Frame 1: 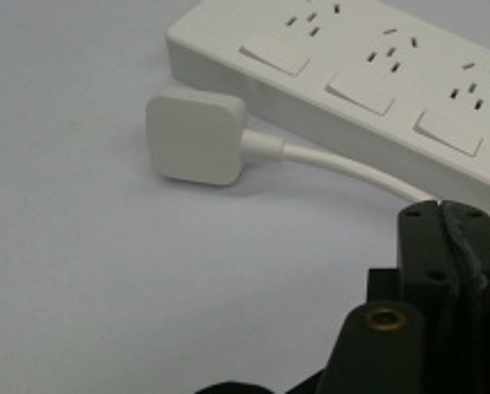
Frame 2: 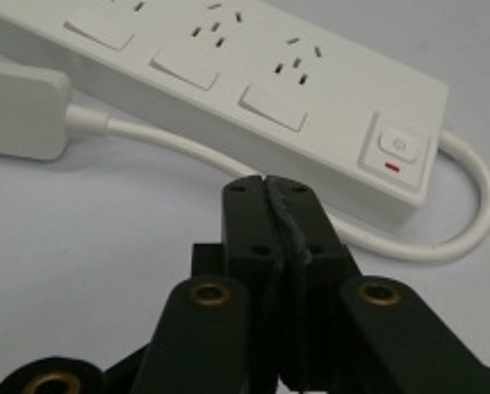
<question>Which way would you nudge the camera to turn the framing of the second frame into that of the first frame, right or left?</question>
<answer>left</answer>
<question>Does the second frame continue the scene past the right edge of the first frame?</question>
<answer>yes</answer>
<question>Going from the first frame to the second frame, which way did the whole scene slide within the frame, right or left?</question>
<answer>left</answer>
